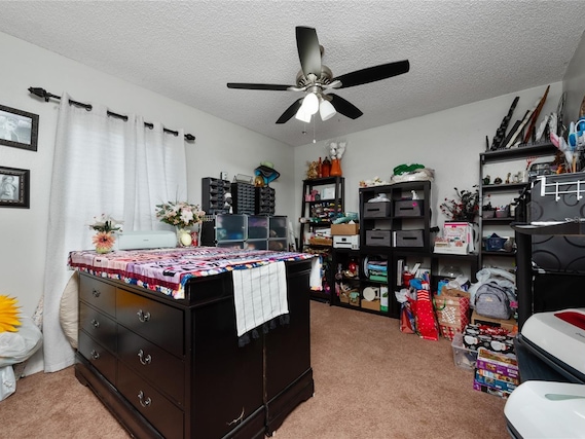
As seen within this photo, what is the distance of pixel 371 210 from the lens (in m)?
3.49

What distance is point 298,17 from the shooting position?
1.82m

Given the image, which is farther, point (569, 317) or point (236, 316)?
point (236, 316)

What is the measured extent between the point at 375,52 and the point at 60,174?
9.22 ft

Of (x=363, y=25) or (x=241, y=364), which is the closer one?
(x=241, y=364)

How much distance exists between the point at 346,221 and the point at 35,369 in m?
3.53

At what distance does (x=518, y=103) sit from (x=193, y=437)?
4096 mm

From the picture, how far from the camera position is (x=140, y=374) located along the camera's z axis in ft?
4.26

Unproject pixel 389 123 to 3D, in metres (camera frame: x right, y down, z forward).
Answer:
(1.39, -1.38, 3.81)

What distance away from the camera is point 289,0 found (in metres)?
1.69

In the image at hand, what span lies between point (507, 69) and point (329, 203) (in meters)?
2.52

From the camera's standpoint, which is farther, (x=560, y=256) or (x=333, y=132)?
(x=333, y=132)

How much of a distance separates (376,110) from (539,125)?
1.65 m

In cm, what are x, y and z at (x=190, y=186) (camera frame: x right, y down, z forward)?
(-124, -40, 308)

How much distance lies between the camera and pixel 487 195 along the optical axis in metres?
3.13

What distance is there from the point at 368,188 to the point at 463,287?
155cm

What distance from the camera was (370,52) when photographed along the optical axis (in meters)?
2.23

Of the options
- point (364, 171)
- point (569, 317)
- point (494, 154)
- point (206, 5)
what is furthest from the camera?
point (364, 171)

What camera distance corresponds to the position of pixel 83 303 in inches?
71.9

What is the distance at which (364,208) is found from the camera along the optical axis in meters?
3.55

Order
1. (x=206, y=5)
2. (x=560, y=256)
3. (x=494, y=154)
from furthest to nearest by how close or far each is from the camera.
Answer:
(x=494, y=154), (x=206, y=5), (x=560, y=256)

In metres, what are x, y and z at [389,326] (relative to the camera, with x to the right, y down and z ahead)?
(1.07, 1.19, 2.94)

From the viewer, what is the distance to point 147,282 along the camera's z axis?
46.6 inches
